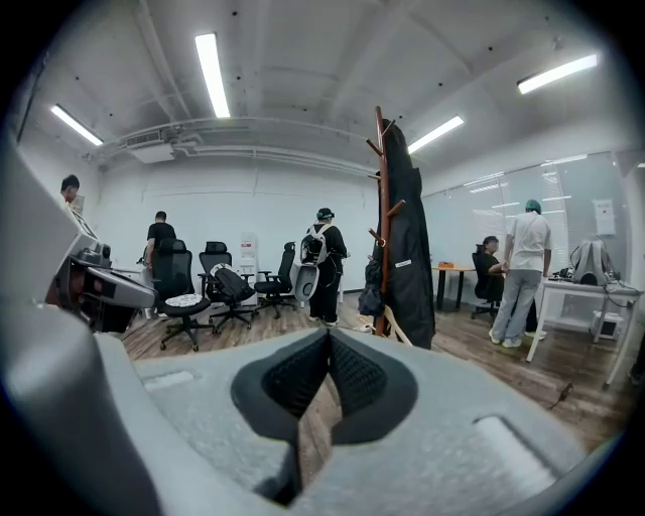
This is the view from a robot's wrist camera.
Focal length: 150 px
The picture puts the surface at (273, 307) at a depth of 8.5 feet.
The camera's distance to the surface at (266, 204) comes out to 9.6 feet.
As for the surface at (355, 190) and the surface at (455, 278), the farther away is the surface at (355, 190).
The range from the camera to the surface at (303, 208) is 10.4 feet.
